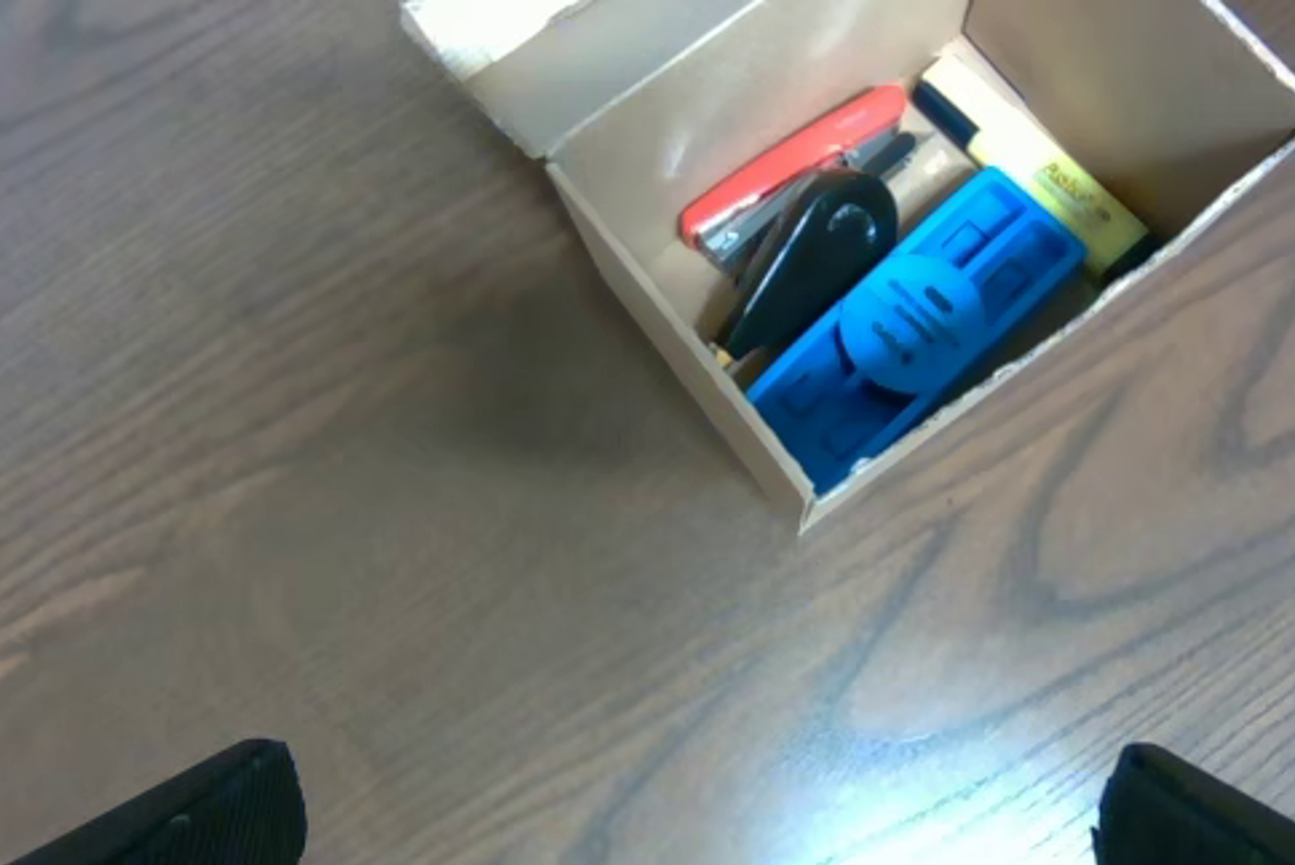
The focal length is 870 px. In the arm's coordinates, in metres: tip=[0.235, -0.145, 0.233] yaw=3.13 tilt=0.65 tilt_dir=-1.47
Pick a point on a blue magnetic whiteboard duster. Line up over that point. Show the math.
Blue magnetic whiteboard duster: pixel (985, 258)
Spot straight below the gripper: (739, 691)
Error right in the picture ≈ 0.094 m
Error up in the picture ≈ 0.162 m
Picture right, in the arm's axes = (cos(yaw), sin(yaw)) = (cos(3.13), sin(3.13)) = (-1.000, 0.012)
Picture up, in the arm's axes = (-sin(yaw), cos(yaw)) = (-0.012, -1.000)
Move = error right · picture right + error up · picture up = 0.094 · (-1.000, 0.012) + 0.162 · (-0.012, -1.000) = (-0.096, -0.161) m
Goal = tip + move = (0.235, -0.145) + (-0.096, -0.161) = (0.139, -0.306) m
Distance to move = √((-0.096)² + (-0.161)²) = 0.187 m
Lined up already (within 0.02 m)? 0.187 ≥ 0.02, so no
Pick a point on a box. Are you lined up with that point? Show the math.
Box: pixel (640, 92)
Spot straight below the gripper: (739, 691)
Error right in the picture ≈ -0.027 m
Error up in the picture ≈ 0.184 m
Picture right, in the arm's axes = (cos(yaw), sin(yaw)) = (cos(3.13), sin(3.13)) = (-1.000, 0.012)
Picture up, in the arm's axes = (-sin(yaw), cos(yaw)) = (-0.012, -1.000)
Move = error right · picture right + error up · picture up = -0.027 · (-1.000, 0.012) + 0.184 · (-0.012, -1.000) = (0.025, -0.184) m
Goal = tip + move = (0.235, -0.145) + (0.025, -0.184) = (0.260, -0.329) m
Distance to move = √(0.025² + (-0.184)²) = 0.186 m
Lined up (within 0.02 m)? 0.186 ≥ 0.02, so no
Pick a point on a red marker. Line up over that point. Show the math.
Red marker: pixel (841, 129)
Spot straight below the gripper: (739, 691)
Error right in the picture ≈ 0.041 m
Error up in the picture ≈ 0.217 m
Picture right, in the arm's axes = (cos(yaw), sin(yaw)) = (cos(3.13), sin(3.13)) = (-1.000, 0.012)
Picture up, in the arm's axes = (-sin(yaw), cos(yaw)) = (-0.012, -1.000)
Move = error right · picture right + error up · picture up = 0.041 · (-1.000, 0.012) + 0.217 · (-0.012, -1.000) = (-0.044, -0.217) m
Goal = tip + move = (0.235, -0.145) + (-0.044, -0.217) = (0.191, -0.362) m
Distance to move = √((-0.044)² + (-0.217)²) = 0.221 m
Lined up already (within 0.02 m)? 0.221 ≥ 0.02, so no
